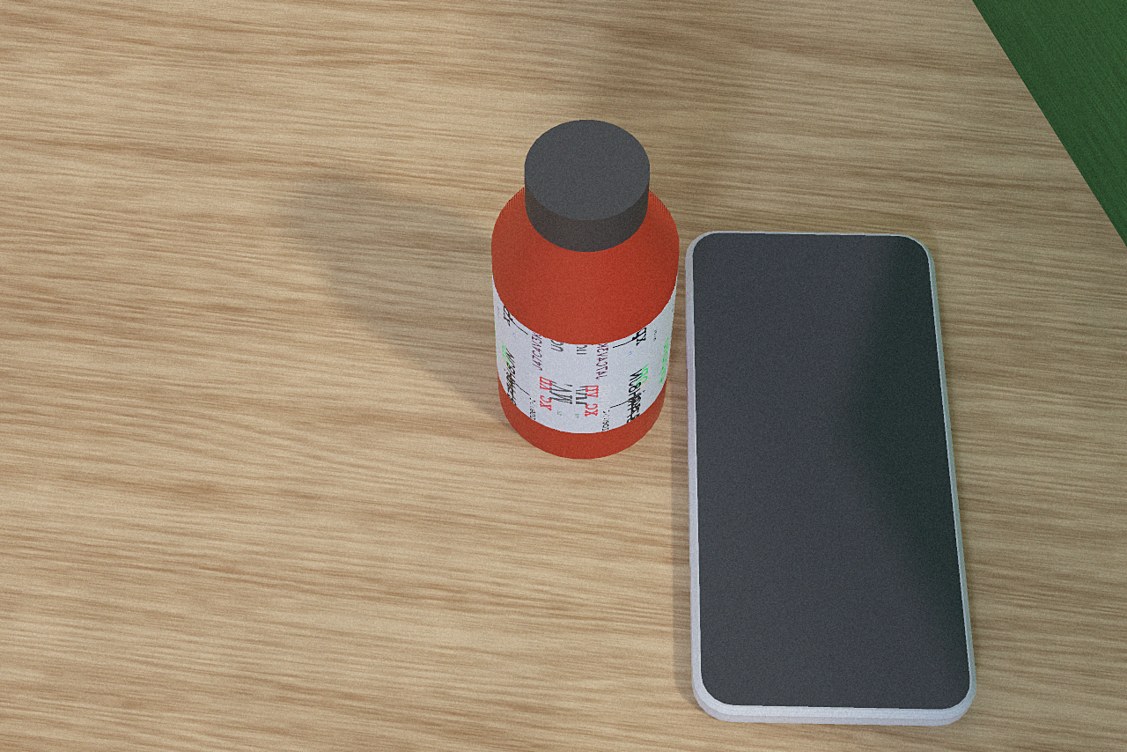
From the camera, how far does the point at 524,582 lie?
0.50 meters

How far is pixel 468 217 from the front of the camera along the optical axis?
0.56 m

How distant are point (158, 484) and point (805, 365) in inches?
7.21

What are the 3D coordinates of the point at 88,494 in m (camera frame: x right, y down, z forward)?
(-0.131, 0.033, 0.511)

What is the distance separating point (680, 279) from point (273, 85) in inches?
5.73

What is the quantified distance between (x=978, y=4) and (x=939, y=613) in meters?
0.22

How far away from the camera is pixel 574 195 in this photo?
43.8cm

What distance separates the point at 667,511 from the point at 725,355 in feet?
0.16

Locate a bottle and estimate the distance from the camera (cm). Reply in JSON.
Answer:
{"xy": [584, 293], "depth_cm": 45.2}

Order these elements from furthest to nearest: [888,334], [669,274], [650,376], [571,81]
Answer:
[571,81] → [888,334] → [650,376] → [669,274]

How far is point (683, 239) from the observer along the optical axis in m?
0.56

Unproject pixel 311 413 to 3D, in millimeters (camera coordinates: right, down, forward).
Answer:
(-71, 11, 524)

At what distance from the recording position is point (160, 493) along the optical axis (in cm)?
51.1

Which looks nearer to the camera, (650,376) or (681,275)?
(650,376)

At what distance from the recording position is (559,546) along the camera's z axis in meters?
0.50

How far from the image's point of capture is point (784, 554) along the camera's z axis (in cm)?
49.3

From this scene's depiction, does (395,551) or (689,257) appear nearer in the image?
(395,551)

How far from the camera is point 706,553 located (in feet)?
1.62
